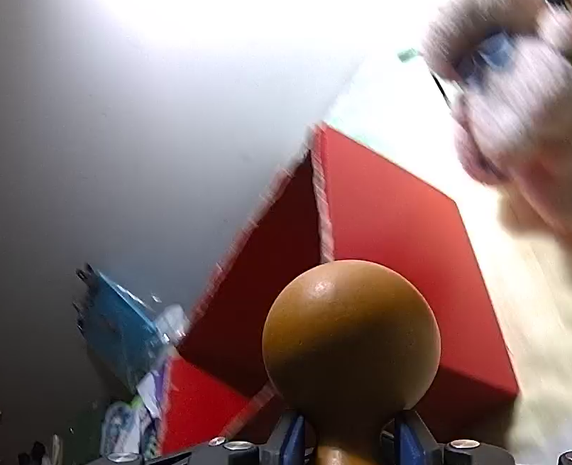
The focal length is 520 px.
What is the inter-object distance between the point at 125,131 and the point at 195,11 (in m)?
0.26

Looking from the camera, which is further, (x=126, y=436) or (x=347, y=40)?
(x=126, y=436)

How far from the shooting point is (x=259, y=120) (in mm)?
877

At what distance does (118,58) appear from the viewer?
809 millimetres

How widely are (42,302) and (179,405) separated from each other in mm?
949

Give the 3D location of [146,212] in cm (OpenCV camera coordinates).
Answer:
(-27.6, -4.3, 102.6)

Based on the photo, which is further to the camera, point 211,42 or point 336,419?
point 211,42

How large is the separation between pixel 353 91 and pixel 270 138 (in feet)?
0.70

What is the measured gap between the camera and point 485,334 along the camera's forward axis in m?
0.27

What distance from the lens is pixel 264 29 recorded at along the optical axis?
0.77m

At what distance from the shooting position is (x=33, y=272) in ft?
3.84

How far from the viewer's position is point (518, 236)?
0.998ft

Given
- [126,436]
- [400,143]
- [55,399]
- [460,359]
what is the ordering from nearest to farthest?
[460,359], [400,143], [126,436], [55,399]

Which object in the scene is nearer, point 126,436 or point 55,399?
point 126,436

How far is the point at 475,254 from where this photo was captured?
336 mm

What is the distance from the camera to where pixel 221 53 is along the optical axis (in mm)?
799

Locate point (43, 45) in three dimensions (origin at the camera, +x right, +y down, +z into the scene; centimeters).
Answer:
(-41.4, -32.3, 79.2)

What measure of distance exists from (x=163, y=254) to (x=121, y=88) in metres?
0.38

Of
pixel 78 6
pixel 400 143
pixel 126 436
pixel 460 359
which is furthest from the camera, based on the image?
pixel 126 436

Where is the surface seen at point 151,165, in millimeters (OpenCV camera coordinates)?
(-248, -126, 950)

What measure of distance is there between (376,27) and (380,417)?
73.1cm

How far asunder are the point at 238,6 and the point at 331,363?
28.77 inches

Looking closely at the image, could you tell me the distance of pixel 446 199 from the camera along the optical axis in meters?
0.37
